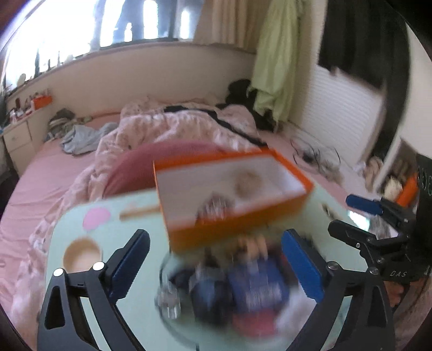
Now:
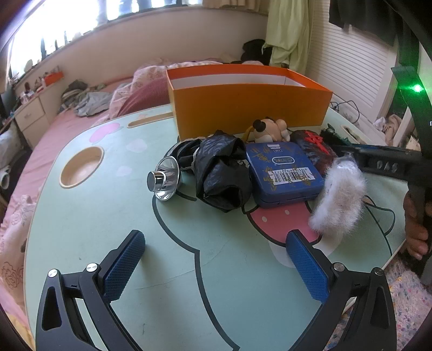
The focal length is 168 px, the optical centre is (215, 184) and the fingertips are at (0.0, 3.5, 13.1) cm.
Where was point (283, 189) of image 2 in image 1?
[255, 310]
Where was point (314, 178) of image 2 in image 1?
[281, 296]
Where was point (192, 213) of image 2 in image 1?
[192, 322]
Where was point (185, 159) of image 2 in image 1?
[182, 285]
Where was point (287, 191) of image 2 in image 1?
[259, 309]
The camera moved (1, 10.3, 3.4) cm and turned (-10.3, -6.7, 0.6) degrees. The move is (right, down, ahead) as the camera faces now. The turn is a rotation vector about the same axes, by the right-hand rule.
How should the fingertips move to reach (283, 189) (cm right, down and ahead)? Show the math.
Match in image 1: (255, 310)
Lens distortion: too large to triangulate
Depth ≈ 11.9 cm
Right of the camera ≈ 5.1 cm
Down from the camera ≈ 0.4 cm
From the fingertips = (right, down, depth) - fingertips = (5.1, 0.4, 11.9) - (0.0, 3.5, 13.1) = (5.1, -3.1, -1.2) cm
Between the fingers? no
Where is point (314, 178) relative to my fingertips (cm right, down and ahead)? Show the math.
Match in image 1: (281, 296)
Lens distortion: too large to triangulate
Depth ≈ 12.5 cm
Right of the camera ≈ 8.4 cm
Down from the camera ≈ -0.5 cm
From the fingertips = (right, down, depth) - fingertips = (8.4, -0.5, 12.5) - (0.0, 3.5, 13.1) = (8.4, -4.0, -0.6) cm
Between the fingers? no
